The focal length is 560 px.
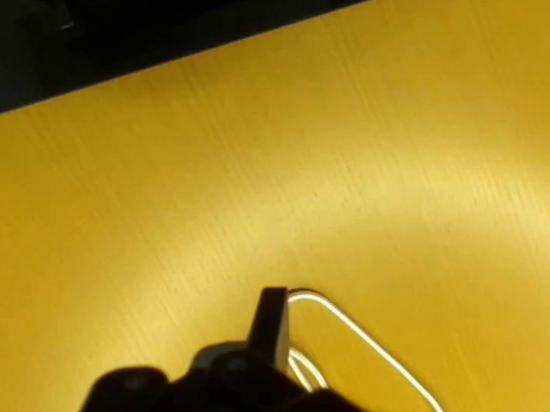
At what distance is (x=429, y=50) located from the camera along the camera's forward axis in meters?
0.403

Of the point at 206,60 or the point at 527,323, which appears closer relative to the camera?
the point at 206,60

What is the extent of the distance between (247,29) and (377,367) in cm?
28.5

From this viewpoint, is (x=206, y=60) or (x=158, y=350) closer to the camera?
(x=206, y=60)

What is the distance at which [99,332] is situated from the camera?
0.433 metres

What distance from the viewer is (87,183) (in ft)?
1.341

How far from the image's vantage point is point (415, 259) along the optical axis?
0.438 meters

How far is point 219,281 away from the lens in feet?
1.412

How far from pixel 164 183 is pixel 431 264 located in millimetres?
215

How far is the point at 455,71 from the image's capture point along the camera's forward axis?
0.407m

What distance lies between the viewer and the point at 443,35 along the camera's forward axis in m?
0.401

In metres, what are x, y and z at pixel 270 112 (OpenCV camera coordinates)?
(-0.002, -0.066, 0.406)

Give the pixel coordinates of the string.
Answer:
(385, 351)

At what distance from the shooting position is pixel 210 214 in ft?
1.374

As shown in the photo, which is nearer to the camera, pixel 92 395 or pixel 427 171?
pixel 92 395

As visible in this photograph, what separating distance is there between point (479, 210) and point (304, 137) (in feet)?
0.497

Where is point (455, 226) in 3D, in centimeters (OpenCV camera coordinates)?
(14.4, 1.6, 43.4)

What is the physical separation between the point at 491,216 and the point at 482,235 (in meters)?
0.017
